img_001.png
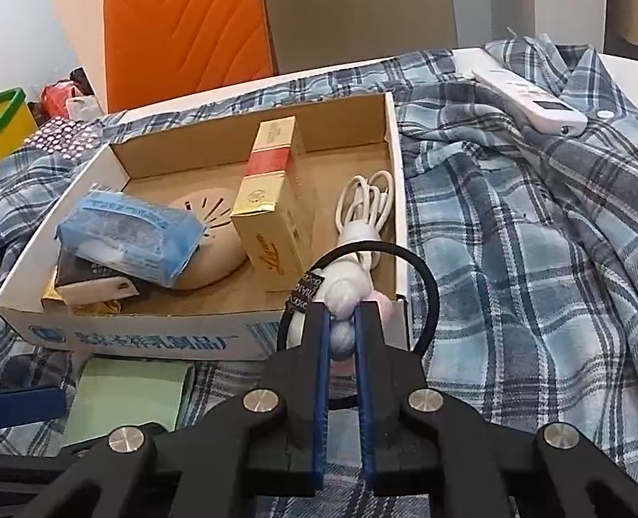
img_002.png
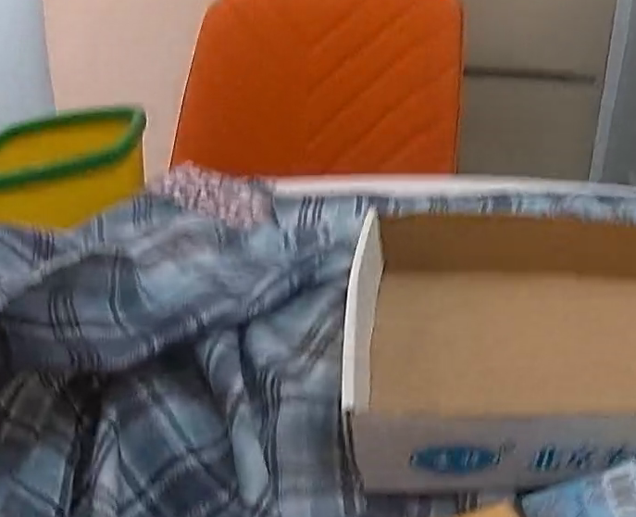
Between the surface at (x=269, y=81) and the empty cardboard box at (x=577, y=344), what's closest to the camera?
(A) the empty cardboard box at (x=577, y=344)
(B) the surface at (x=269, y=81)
A
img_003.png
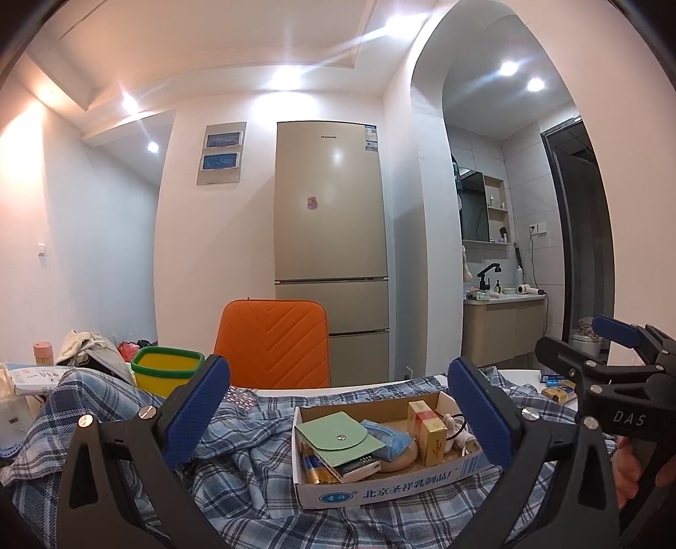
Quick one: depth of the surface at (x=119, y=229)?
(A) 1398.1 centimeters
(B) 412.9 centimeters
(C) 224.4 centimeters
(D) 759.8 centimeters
C
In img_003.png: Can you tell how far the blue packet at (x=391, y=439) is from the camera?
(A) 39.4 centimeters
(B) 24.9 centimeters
B
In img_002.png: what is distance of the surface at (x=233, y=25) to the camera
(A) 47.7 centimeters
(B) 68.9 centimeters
B
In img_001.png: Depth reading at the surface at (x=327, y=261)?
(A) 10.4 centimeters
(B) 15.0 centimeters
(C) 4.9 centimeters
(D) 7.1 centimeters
B
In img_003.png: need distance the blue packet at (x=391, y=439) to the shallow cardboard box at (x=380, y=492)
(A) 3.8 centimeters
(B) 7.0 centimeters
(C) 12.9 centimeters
B
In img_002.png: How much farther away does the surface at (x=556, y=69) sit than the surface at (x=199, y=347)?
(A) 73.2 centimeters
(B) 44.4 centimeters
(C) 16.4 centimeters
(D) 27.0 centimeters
A
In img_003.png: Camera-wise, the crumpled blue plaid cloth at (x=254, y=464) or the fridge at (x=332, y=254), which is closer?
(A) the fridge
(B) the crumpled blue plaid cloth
B
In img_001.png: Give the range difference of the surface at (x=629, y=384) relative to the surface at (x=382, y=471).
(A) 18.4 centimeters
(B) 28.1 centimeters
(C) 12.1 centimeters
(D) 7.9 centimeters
D
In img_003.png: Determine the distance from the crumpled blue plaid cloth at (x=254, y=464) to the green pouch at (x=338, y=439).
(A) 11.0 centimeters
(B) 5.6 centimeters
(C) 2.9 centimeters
A
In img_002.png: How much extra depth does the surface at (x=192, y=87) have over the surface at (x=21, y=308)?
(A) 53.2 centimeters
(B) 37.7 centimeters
A
